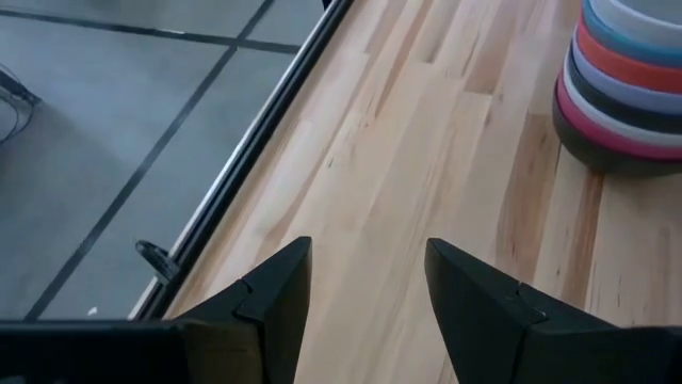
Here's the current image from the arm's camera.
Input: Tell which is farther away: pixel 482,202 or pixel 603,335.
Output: pixel 482,202
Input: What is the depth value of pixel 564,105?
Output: around 31.9cm
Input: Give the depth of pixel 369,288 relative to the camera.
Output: around 36.0cm
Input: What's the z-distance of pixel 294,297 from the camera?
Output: around 8.3cm
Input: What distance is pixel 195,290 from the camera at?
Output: around 40.3cm
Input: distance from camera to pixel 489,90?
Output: around 44.7cm
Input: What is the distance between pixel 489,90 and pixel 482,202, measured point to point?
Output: around 16.5cm
